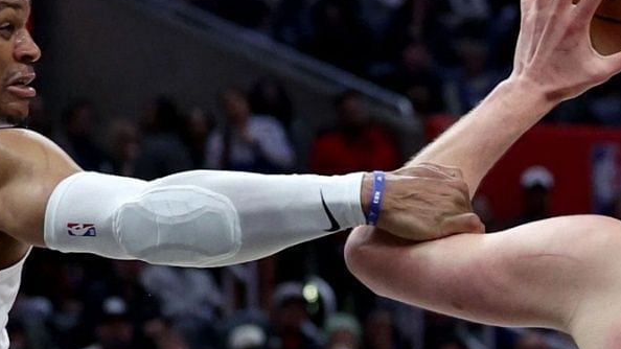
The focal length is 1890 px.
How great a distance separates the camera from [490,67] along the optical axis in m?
17.7

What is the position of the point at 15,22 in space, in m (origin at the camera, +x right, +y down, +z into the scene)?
(-0.63, -0.32, 4.04)

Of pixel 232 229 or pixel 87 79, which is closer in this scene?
pixel 232 229

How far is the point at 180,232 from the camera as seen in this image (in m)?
3.71

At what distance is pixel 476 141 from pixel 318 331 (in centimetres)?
935

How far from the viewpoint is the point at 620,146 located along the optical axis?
49.9 ft

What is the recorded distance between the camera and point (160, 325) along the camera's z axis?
12.1 metres

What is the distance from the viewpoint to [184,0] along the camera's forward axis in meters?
17.3

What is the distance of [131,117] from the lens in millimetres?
16121

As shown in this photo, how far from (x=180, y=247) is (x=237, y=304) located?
1010cm

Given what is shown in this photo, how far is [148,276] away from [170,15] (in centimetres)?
409

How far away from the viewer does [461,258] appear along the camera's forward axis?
3474 mm

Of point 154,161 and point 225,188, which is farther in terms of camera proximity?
point 154,161

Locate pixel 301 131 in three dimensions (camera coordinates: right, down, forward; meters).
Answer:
(-0.07, -0.35, 15.25)

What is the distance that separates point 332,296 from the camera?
13.6 metres

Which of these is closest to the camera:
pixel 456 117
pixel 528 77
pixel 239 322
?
pixel 528 77

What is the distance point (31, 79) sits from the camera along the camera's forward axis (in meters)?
4.12

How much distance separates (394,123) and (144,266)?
9.41 feet

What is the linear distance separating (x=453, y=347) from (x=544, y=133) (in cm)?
290

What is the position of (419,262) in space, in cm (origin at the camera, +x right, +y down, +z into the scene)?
(21, 17, 360)

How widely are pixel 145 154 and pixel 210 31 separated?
2.99m

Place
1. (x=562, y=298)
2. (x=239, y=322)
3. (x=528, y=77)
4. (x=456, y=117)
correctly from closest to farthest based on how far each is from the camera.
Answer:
(x=562, y=298) < (x=528, y=77) < (x=239, y=322) < (x=456, y=117)
